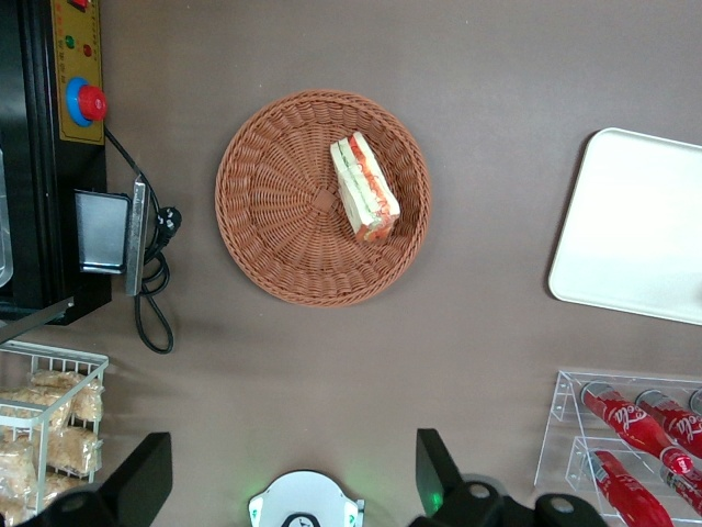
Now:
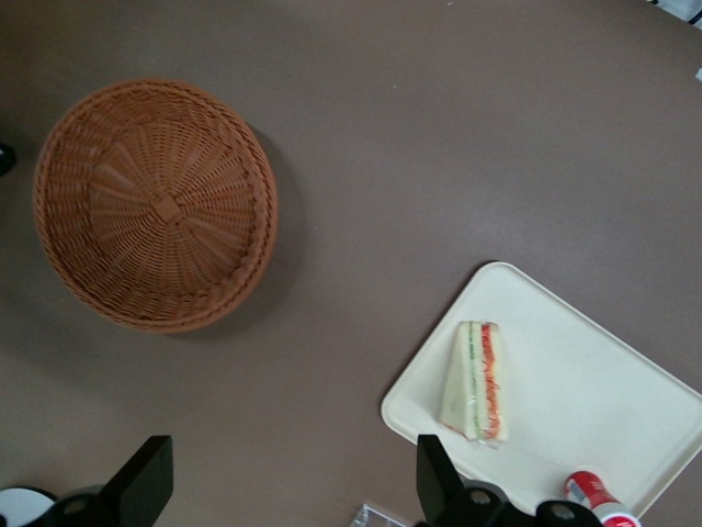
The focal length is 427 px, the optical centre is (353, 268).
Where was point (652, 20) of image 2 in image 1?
out of view
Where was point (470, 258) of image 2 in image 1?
[575, 138]
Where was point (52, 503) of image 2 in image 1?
[316, 474]
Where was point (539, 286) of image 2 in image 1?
[640, 136]
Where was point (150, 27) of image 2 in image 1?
[248, 59]
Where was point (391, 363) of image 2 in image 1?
[543, 250]
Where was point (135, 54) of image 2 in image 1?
[244, 86]
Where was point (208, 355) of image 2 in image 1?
[395, 306]
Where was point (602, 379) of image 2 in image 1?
out of view
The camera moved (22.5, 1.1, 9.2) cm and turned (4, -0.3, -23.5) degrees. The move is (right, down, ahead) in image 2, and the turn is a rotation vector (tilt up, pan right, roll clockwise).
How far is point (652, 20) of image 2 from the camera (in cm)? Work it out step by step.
In image 1: out of view, so can't triangulate
Depth by eye: about 49.1 cm
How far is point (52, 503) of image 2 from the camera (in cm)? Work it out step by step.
In image 1: (316, 474)
Lens distortion: small
With the camera's turn undone = (316, 474) rotated by (-4, 0.3, 23.5) degrees = (229, 478)
Shift in x = 229 - 52 = 177 px
Pixels from centre = 229 - 353 = -124 px
Depth = (focal length * move right - pixels from centre * move ahead) / shift = (427 * 22.5 - (-124) * 9.2) / 177 = (9607.5 - (-1140.8)) / 177 = 10748.3 / 177 = 60.7 cm
